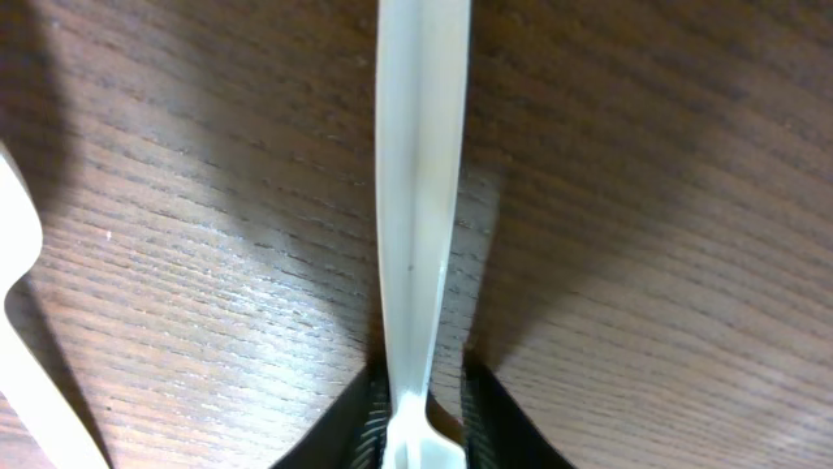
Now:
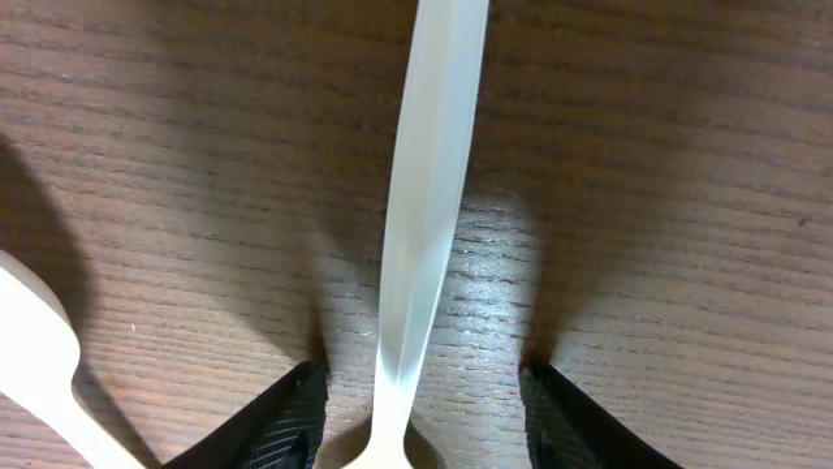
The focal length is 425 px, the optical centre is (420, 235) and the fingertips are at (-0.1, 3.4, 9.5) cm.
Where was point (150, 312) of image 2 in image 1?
[140, 220]
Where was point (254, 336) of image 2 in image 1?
[262, 272]
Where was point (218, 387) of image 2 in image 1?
[194, 324]
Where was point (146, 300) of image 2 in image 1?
[139, 205]
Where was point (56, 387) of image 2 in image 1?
out of view
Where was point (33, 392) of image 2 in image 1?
out of view
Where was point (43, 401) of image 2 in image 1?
out of view
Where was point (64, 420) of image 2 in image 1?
out of view
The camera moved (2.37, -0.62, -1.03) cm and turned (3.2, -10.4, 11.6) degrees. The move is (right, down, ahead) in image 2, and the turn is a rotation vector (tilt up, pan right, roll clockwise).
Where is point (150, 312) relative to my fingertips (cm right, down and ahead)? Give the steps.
In image 1: (140, 220)
Lens distortion: small
Corrected for the turn = (140, 220) rotated by (-3.2, 10.4, -11.6) degrees = (243, 288)
Parallax in x = 243 − 150 = 93 px
Pixels from centre = 243 − 420 = -177 px
Depth = (focal length × move right − pixels from centre × move ahead) ÷ parallax = (425 × 2.37 − (-177) × (-1.03)) ÷ 93 = (1007.25 − 182.31) ÷ 93 = 824.94 ÷ 93 = 8.9 cm
Right of the camera = (x − centre x) × depth ÷ focal length = (150 − 420) × 8.9 ÷ 425 = -5.7 cm
Down from the camera = (y − centre y) × depth ÷ focal length = (312 − 235) × 8.9 ÷ 425 = 1.6 cm
From the fingertips = (right, down, depth) − fingertips = (-5.7, 1.6, 8.9) − (-0.1, 3.4, 9.5) = (-5.6, -1.8, -0.6) cm
Is that point where the fingertips would close? no
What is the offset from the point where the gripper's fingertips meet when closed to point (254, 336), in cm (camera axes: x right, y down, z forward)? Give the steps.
In image 1: (262, 272)
Lens distortion: small
Corrected for the turn = (262, 272) rotated by (-3.2, 10.4, -11.6) degrees = (356, 316)
Parallax in x = 356 − 254 = 102 px
Pixels from centre = 356 − 420 = -64 px
Depth = (focal length × move right − pixels from centre × move ahead) ÷ parallax = (425 × 2.37 − (-64) × (-1.03)) ÷ 102 = (1007.25 − 65.92) ÷ 102 = 941.33 ÷ 102 = 9.2 cm
Right of the camera = (x − centre x) × depth ÷ focal length = (254 − 420) × 9.2 ÷ 425 = -3.6 cm
Down from the camera = (y − centre y) × depth ÷ focal length = (336 − 235) × 9.2 ÷ 425 = 2.2 cm
From the fingertips = (right, down, depth) − fingertips = (-3.6, 2.2, 9.2) − (-0.1, 3.4, 9.5) = (-3.5, -1.2, -0.3) cm
Is that point where the fingertips would close? maybe
